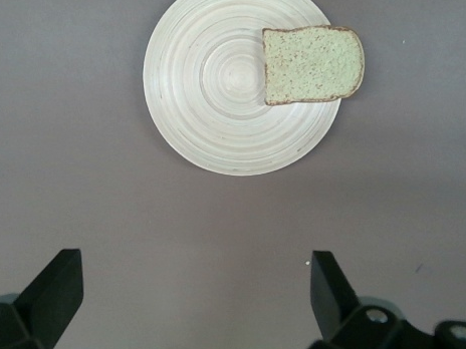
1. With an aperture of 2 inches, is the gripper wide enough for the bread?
No
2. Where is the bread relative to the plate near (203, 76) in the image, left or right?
Right
